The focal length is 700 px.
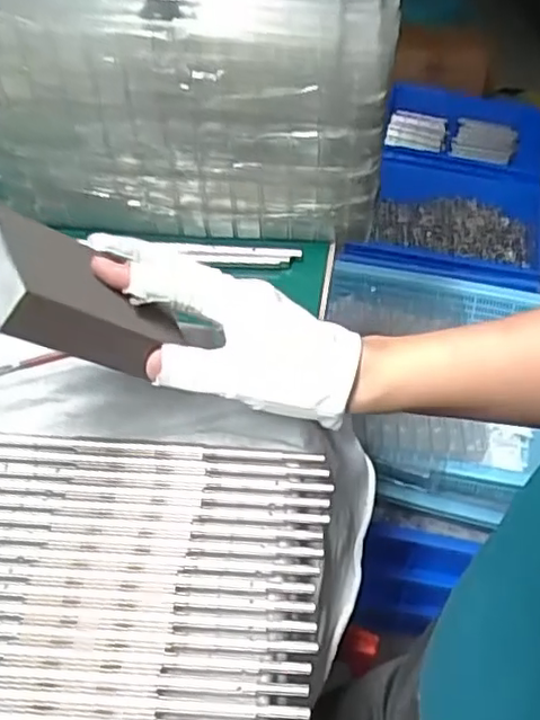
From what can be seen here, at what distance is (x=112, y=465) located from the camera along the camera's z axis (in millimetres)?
390

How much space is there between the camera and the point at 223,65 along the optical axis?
1.443ft

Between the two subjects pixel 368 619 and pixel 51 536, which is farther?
pixel 368 619

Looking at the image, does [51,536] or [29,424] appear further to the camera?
[29,424]

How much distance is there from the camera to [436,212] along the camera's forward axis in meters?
1.462

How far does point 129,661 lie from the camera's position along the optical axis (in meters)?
0.317

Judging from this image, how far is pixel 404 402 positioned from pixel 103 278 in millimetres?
172

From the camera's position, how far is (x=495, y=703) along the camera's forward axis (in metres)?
0.218

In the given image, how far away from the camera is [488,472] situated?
2.296 ft

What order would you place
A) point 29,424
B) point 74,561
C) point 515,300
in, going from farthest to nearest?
point 515,300 > point 29,424 > point 74,561

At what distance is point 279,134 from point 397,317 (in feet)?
1.554

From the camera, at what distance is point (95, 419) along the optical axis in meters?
0.416

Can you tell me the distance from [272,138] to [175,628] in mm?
308

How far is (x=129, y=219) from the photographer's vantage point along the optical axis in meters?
0.518

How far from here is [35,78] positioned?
0.448 metres

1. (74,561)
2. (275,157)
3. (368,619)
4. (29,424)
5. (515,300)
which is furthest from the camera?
(368,619)

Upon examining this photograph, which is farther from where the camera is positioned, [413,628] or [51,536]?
[413,628]

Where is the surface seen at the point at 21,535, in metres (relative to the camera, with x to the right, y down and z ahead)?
(-0.128, 0.092, 0.363)

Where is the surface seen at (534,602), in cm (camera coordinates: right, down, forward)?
(9.0, 8.2, 22.3)

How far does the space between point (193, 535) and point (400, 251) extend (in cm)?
105.4

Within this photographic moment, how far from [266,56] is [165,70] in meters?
0.060

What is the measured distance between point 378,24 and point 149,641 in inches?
14.15

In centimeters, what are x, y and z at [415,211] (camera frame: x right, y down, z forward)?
(30.7, -30.6, 147.6)
